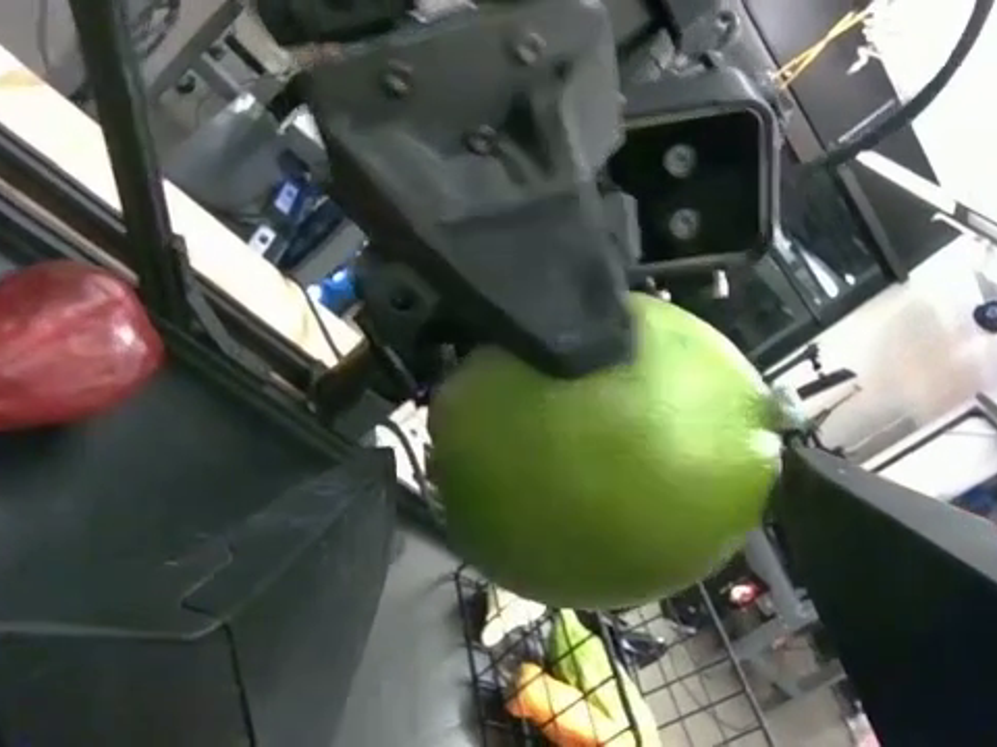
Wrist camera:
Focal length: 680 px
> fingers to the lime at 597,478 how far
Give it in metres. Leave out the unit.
0.005
